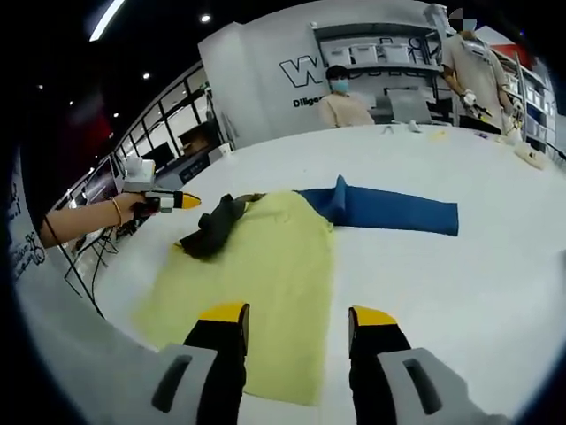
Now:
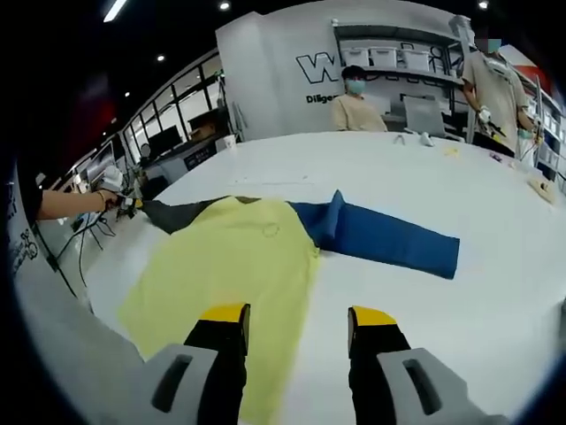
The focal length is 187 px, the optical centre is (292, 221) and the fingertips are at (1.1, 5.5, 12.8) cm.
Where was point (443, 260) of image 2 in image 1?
[446, 221]
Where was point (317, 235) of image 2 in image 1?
[329, 214]
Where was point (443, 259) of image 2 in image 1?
[445, 221]
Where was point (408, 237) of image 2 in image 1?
[410, 207]
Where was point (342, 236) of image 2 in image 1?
[352, 212]
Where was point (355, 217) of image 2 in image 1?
[359, 196]
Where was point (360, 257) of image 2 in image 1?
[371, 227]
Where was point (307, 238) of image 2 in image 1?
[319, 217]
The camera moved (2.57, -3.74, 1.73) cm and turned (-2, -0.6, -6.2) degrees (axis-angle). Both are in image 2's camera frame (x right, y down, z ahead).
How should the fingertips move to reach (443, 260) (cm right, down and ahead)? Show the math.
Same point in image 1: (446, 221)
Lens distortion: too large to triangulate
Depth ≈ 20.5 cm
Right of the camera ≈ 22.3 cm
Down from the camera ≈ 5.6 cm
Offset = (right, down, depth) − fingertips = (22.3, 5.6, 20.5) − (1.1, 5.5, 12.8) = (21.2, 0.1, 7.7) cm
Is that point where the fingertips would close? no
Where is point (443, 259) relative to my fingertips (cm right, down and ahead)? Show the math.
Same point in image 1: (445, 221)
Lens distortion: too large to triangulate
Depth ≈ 20.5 cm
Right of the camera ≈ 22.2 cm
Down from the camera ≈ 5.6 cm
Offset = (right, down, depth) − fingertips = (22.2, 5.6, 20.5) − (1.1, 5.5, 12.8) = (21.1, 0.1, 7.7) cm
Is that point where the fingertips would close? no
